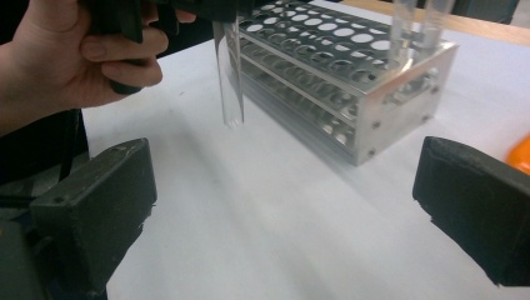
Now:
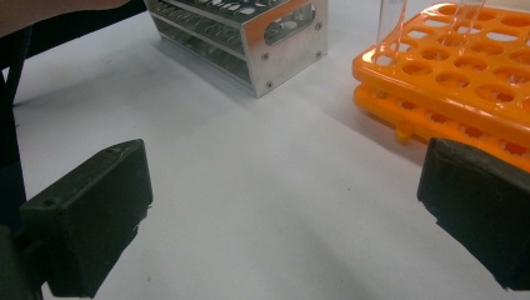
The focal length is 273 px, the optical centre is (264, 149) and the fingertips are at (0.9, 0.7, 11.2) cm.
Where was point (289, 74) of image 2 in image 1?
[393, 140]
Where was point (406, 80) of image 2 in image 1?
out of view
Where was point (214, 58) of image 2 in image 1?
[305, 110]
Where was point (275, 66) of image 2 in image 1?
[382, 134]
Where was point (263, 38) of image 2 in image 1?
[379, 106]
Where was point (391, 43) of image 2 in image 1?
out of view
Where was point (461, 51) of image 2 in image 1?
out of view
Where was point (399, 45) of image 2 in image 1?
out of view
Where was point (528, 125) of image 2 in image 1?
out of view
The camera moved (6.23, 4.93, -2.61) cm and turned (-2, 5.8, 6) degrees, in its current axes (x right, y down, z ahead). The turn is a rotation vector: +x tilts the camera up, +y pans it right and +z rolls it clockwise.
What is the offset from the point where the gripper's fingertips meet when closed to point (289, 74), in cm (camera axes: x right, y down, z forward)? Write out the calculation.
Same point in image 1: (393, 140)
Lens distortion: small
With the camera's turn undone = (393, 140) rotated by (2, -5.8, -6) degrees = (359, 119)
Parallax in x = 359 - 289 = 70 px
Pixels from centre = 359 - 264 = 95 px
Depth = (focal length * move right - pixels from centre * move ahead) / parallax = (273 * 6.23 - 95 * (-2.61)) / 70 = (1700.79 - (-247.95)) / 70 = 1948.74 / 70 = 27.8 cm
Right of the camera = (x - centre x) * depth / focal length = (289 - 264) * 27.8 / 273 = 2.5 cm
Down from the camera = (y - centre y) * depth / focal length = (74 - 149) * 27.8 / 273 = -7.6 cm
Offset = (right, down, depth) - fingertips = (2.5, -7.6, 27.8) - (0.9, 0.7, 11.2) = (1.6, -8.3, 16.6) cm
Between the fingers? no
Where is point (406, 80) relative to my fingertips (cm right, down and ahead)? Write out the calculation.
Same point in image 1: out of view, so can't triangulate
Estimated depth ≈ 17.3 cm
Right of the camera = (x - centre x) * depth / focal length = (406 - 264) * 17.3 / 273 = 9.0 cm
Down from the camera = (y - centre y) * depth / focal length = (80 - 149) * 17.3 / 273 = -4.4 cm
Offset = (right, down, depth) - fingertips = (9.0, -4.4, 17.3) - (0.9, 0.7, 11.2) = (8.1, -5.1, 6.1) cm
Between the fingers? no
